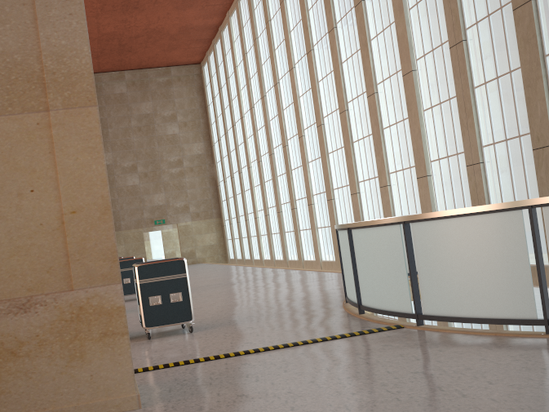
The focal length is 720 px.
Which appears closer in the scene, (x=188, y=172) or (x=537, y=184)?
(x=537, y=184)

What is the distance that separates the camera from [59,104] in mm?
8183

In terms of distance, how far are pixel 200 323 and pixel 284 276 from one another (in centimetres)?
1255

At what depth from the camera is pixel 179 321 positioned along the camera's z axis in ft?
47.3

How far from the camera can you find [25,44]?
817 cm

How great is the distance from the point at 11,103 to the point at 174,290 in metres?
7.04

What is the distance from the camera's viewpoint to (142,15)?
159ft

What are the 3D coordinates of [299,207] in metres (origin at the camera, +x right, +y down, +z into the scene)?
(1.37, 0.10, 39.51)

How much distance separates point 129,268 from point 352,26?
12935 millimetres

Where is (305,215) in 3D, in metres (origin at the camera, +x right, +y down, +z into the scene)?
(1.64, 0.53, 38.65)

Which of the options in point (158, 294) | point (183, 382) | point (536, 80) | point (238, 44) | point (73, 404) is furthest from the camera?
point (238, 44)

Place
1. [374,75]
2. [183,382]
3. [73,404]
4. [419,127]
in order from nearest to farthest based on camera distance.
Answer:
[73,404], [183,382], [419,127], [374,75]

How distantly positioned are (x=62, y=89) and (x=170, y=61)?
54507 millimetres

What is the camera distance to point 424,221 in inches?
435

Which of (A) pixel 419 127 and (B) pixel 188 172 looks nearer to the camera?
(A) pixel 419 127

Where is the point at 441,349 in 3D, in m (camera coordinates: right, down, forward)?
(2.15, 1.86, 9.38)

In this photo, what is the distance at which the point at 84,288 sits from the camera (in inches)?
319

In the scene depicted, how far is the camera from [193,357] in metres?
11.3

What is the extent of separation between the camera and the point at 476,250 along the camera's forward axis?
1019 centimetres

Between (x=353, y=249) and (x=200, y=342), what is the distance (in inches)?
134

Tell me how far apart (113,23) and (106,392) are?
44.3 m

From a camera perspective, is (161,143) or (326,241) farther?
(161,143)

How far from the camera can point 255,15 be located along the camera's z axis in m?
43.5
